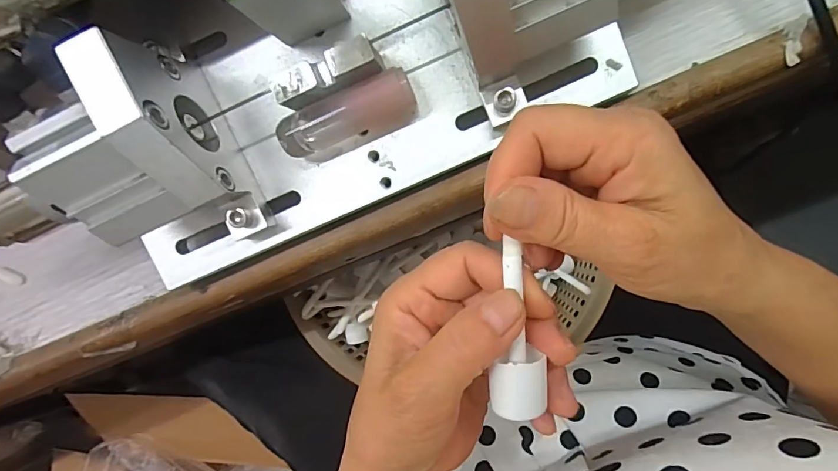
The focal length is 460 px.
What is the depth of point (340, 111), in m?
0.225
